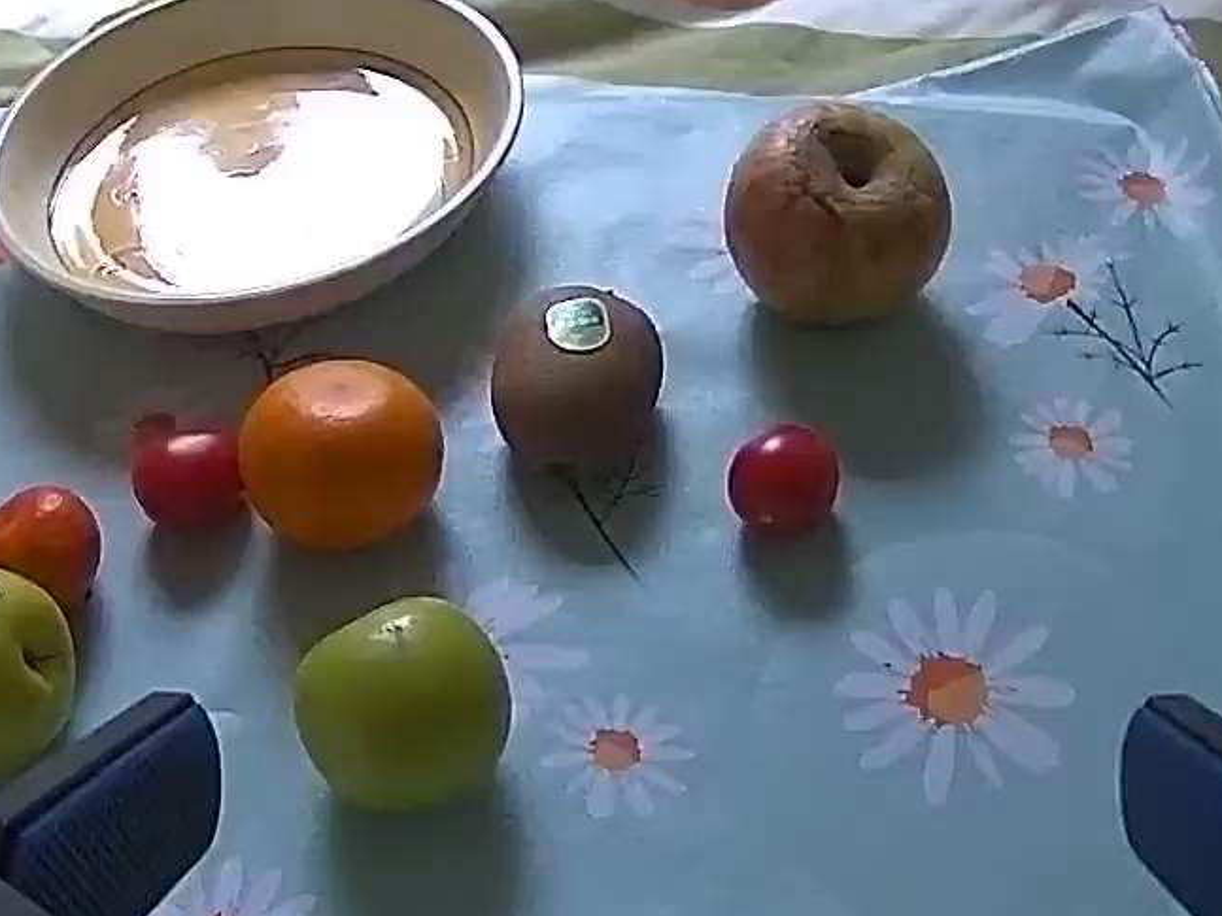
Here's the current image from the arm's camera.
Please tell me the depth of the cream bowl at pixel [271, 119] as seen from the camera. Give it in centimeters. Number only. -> 53
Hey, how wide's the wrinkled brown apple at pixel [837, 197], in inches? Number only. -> 3
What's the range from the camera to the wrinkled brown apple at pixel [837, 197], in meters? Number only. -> 0.42
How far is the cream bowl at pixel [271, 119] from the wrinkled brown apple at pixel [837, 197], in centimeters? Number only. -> 23
